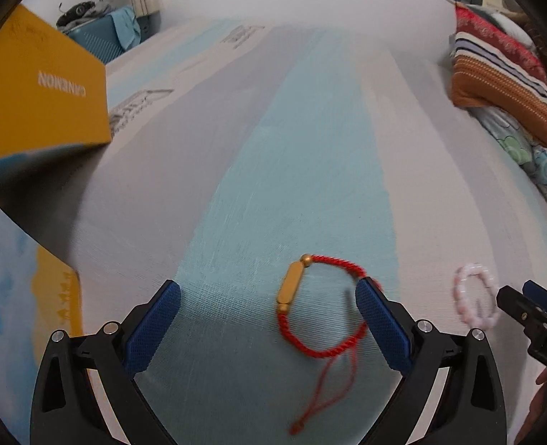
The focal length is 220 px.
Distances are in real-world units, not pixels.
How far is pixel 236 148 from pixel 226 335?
0.17 meters

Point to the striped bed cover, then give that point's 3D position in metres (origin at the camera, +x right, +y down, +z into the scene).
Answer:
[305, 148], at (0.033, -0.074, 0.212)

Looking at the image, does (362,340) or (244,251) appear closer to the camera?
(362,340)

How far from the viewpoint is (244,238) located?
0.487 ft

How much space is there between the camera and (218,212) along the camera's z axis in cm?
15.9

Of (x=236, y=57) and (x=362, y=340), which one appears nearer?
(x=362, y=340)

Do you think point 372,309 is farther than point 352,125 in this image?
No

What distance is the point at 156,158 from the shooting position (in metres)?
0.20

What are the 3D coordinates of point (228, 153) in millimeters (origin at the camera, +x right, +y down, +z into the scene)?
(-43, -66, 201)

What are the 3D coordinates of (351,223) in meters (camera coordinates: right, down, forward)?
(0.060, 0.001, 0.161)

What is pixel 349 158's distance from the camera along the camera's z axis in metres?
0.21

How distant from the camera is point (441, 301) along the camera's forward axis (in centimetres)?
12.4

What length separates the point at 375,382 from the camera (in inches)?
3.77

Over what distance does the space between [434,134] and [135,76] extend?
661 mm

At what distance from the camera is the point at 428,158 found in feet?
0.76

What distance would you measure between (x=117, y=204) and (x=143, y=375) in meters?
0.14

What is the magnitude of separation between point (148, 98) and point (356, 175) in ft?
1.16

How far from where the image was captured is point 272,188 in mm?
177
